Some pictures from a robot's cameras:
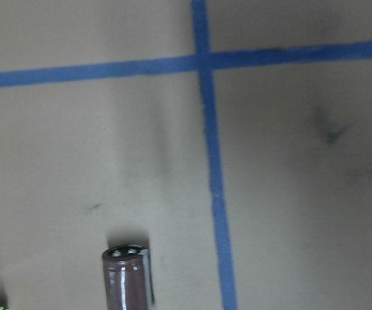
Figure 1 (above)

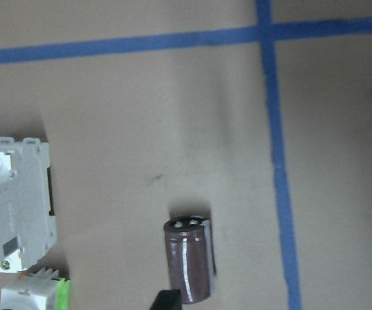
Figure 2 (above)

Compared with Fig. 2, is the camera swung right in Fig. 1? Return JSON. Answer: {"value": "yes"}
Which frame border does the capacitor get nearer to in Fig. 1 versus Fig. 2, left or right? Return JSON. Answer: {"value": "left"}
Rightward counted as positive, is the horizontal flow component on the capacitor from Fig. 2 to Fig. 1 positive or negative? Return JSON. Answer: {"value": "negative"}
